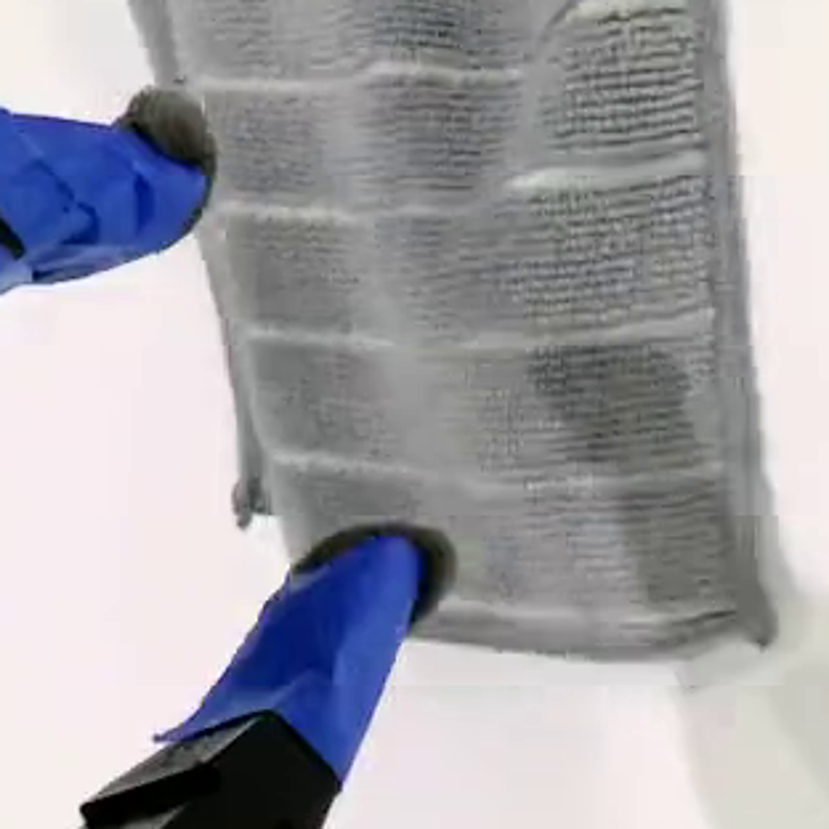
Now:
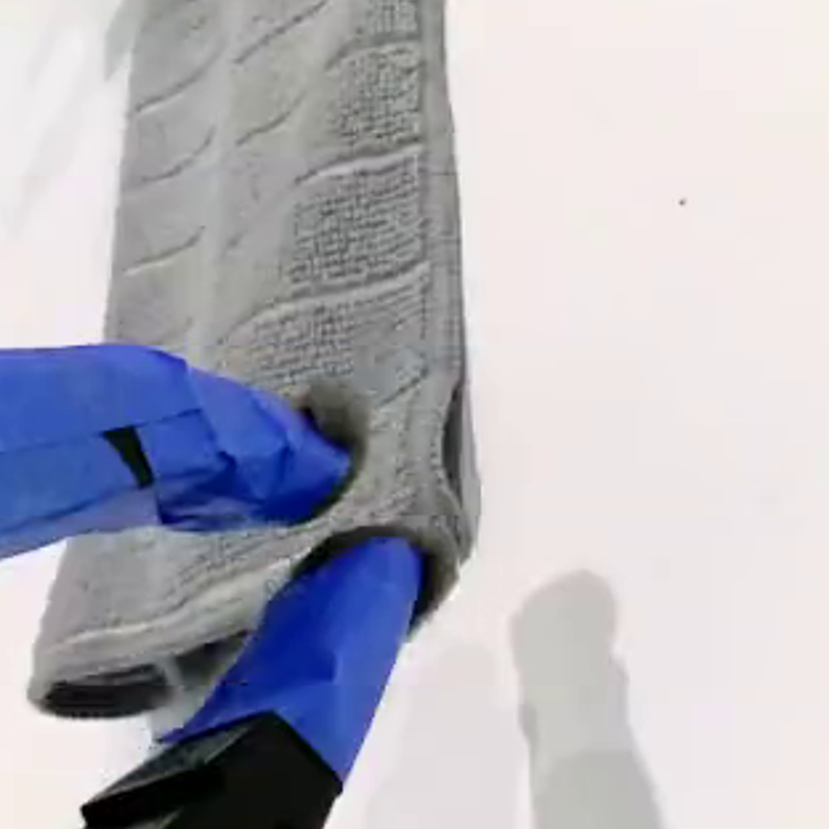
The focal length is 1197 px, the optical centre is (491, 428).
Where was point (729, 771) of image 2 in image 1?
out of view
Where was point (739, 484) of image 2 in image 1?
out of view
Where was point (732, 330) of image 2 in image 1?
out of view
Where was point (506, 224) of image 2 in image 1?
out of view
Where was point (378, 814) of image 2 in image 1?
out of view
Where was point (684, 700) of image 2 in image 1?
out of view
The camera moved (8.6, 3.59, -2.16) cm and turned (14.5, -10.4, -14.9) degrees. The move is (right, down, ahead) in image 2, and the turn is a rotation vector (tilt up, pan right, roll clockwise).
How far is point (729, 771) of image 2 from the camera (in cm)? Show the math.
Match in image 1: out of view, so can't triangulate
Estimated depth ~ 14.3 cm
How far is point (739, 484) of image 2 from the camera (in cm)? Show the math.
Match in image 1: out of view, so can't triangulate
Estimated depth ~ 15.2 cm
